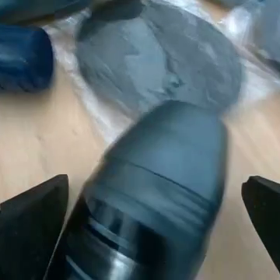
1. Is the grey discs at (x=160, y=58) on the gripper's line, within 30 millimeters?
no
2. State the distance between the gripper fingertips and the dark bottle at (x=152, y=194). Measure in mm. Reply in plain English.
The dark bottle at (x=152, y=194) sits 27 millimeters from the gripper's fingertips.
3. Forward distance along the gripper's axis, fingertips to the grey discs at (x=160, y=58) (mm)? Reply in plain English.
Only counting the approach direction, the grey discs at (x=160, y=58) are forward of the fingertip plane by 47 millimeters.
